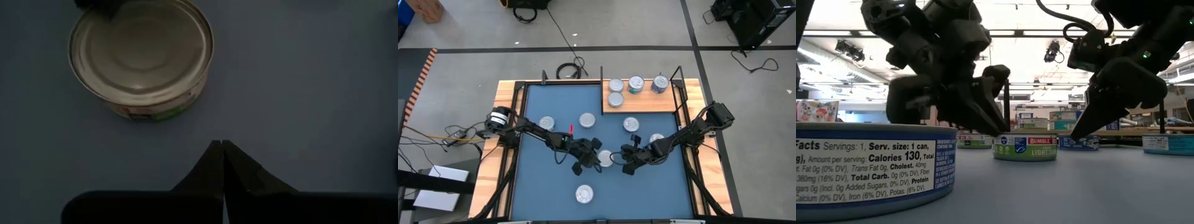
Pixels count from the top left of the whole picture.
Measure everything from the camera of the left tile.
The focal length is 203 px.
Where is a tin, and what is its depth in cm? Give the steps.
Position in the image: (142, 59)
Edge pixels: (68, 60), (212, 60)
Span in pixels = 212 - 68 = 144 px
True span ≈ 8.1 cm
Depth = focal length * true span / span in pixels = 203 * 8.1 / 144 = 11.4 cm
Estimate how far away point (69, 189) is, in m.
0.119
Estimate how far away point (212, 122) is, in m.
0.141
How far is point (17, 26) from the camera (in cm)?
15.6
